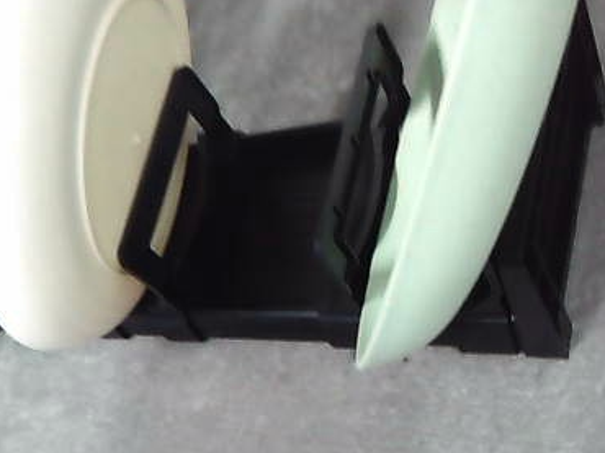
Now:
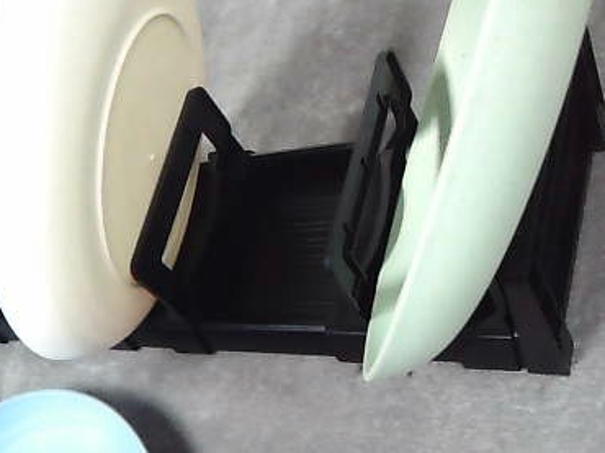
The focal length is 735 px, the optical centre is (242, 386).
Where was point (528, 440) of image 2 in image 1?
[527, 426]
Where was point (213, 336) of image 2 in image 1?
[204, 323]
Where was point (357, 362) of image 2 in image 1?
[350, 348]
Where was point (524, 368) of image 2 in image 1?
[521, 352]
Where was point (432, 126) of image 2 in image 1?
[425, 102]
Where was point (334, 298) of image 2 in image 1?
[326, 283]
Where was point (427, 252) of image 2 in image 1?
[416, 236]
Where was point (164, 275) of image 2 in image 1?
[153, 262]
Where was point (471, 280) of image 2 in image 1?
[463, 264]
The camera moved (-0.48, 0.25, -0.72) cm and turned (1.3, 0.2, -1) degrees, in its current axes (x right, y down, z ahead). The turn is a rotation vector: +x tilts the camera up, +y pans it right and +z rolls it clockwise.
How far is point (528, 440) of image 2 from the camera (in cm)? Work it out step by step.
Match in image 1: (527, 426)
Lens distortion: small
Without the rotation = (527, 426) rotated by (-1.3, -0.2, 1) degrees = (524, 448)
Disparity in y = 448 - 440 = 8 px, too small to triangulate
Depth ≈ 29.0 cm
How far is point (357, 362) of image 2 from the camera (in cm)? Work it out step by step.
Match in image 1: (350, 348)
Lens distortion: small
Without the rotation = (350, 348) rotated by (-1.3, -0.2, 1) degrees = (348, 367)
Disparity in x = 348 - 357 = -9 px, too small to triangulate
Depth ≈ 34.4 cm
